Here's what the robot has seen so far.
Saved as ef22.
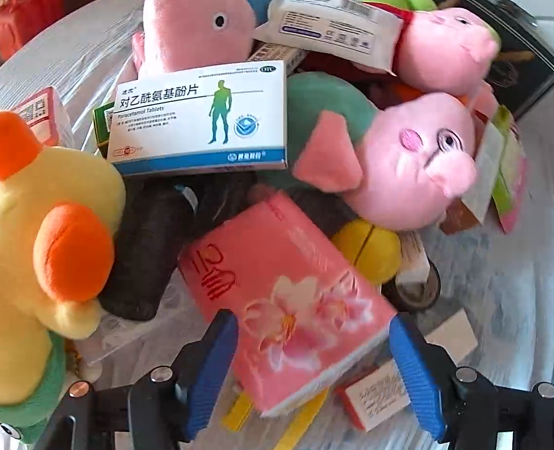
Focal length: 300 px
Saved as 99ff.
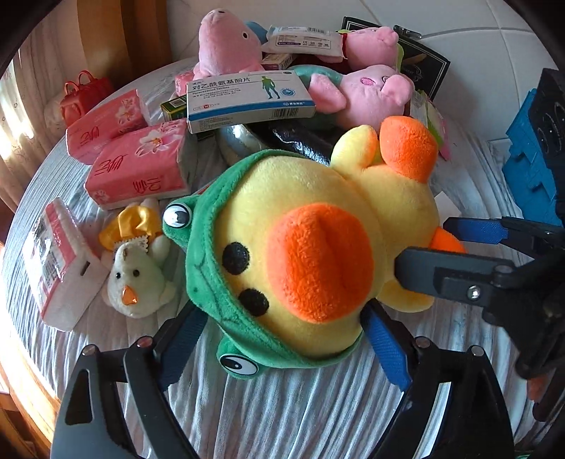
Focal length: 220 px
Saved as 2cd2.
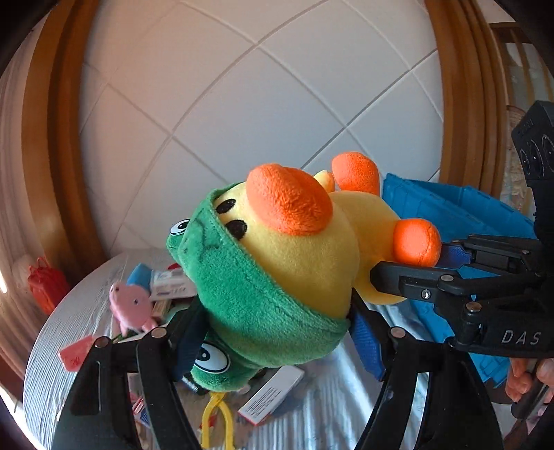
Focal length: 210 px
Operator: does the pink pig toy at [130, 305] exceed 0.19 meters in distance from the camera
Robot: Yes.
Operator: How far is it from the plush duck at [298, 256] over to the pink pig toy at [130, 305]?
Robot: 0.384 meters.
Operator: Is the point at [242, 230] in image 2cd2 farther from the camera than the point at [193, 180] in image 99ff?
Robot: No.
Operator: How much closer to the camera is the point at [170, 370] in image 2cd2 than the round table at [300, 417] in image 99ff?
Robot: 0.060 meters.
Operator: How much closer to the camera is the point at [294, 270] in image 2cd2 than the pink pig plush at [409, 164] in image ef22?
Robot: 0.082 meters.
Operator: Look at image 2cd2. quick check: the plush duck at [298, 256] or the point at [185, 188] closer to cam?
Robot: The plush duck at [298, 256].
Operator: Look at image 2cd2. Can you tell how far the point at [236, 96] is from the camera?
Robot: 0.575 meters.
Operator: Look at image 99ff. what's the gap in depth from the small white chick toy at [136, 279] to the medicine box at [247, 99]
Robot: 0.038 meters.
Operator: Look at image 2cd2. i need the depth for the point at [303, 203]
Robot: 0.090 meters.
